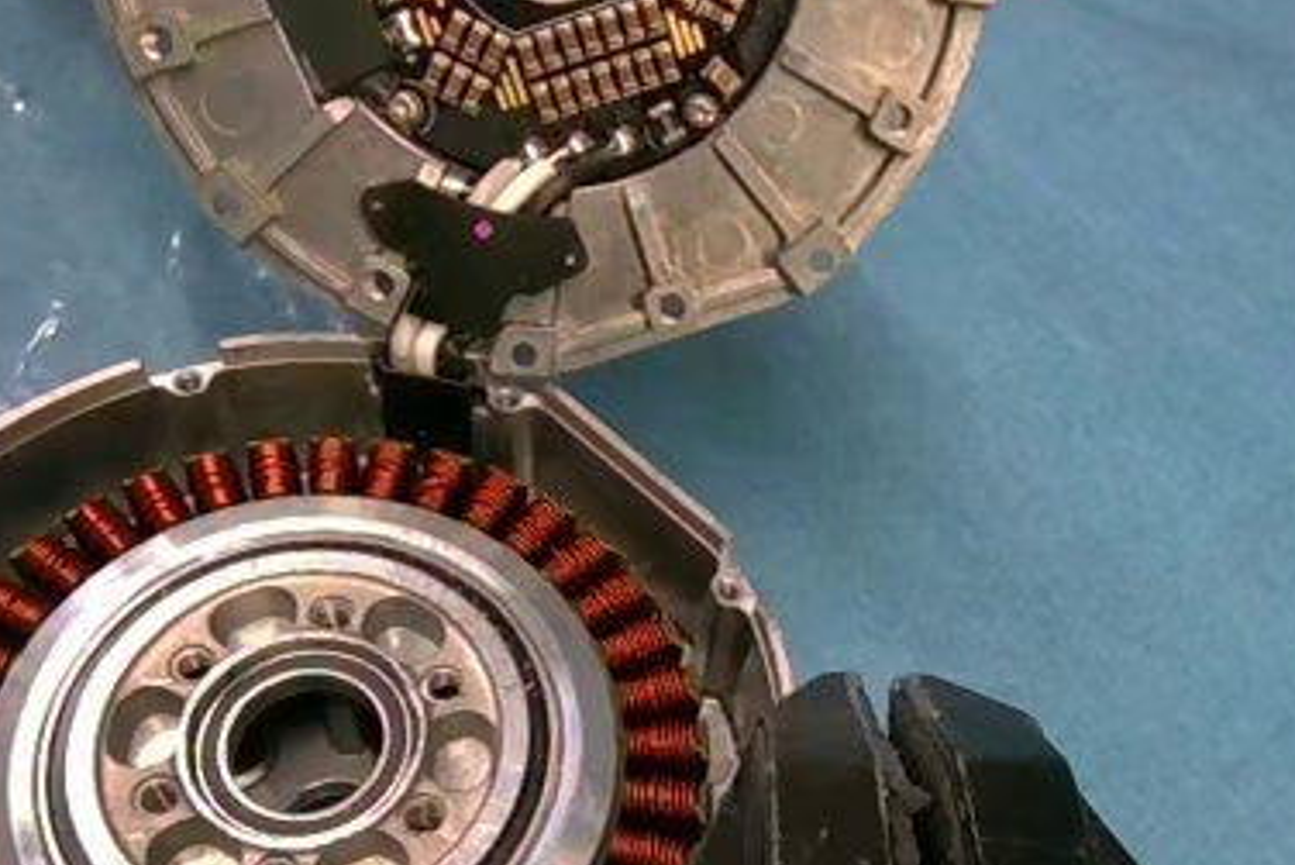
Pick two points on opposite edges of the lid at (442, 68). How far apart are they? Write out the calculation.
True size ~ 8.9 cm
Edges: (129, 68), (969, 68)
Apparent size = 969 - 129 = 840 px
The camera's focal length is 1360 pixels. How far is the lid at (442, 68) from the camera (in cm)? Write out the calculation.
Depth = focal length * true size / apparent size = 1360 * 8.9 / 840 = 14.4 cm
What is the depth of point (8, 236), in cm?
19.4
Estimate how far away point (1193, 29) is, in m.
0.27
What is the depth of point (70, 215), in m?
0.20
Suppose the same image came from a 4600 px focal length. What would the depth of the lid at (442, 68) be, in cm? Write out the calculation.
Depth = focal length * true size / apparent size = 4600 * 8.9 / 840 = 48.7 cm
